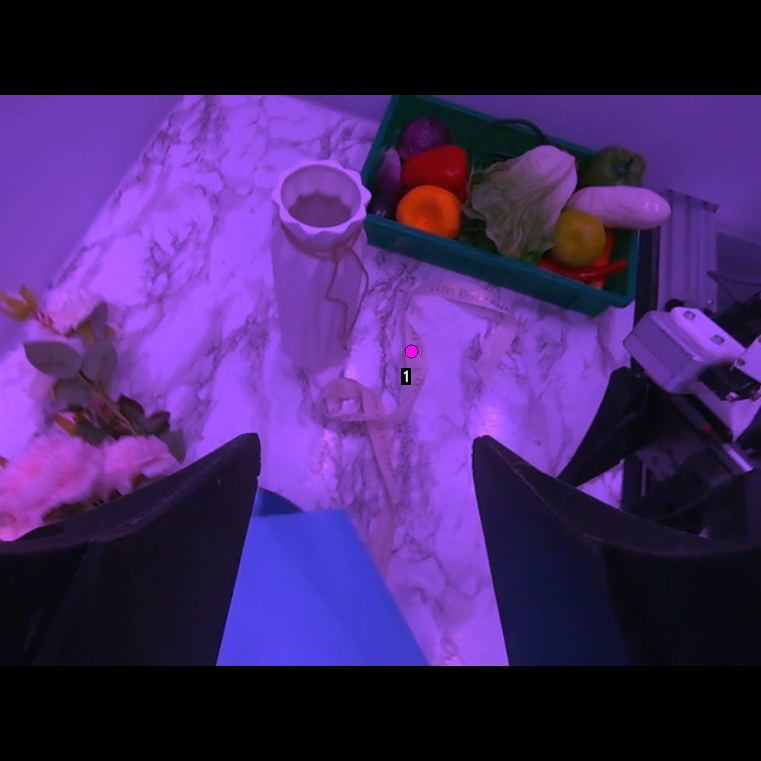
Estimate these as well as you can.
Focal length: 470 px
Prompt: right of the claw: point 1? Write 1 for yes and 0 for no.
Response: 1

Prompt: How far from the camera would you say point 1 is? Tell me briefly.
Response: Depth: 55.9 centimeters.

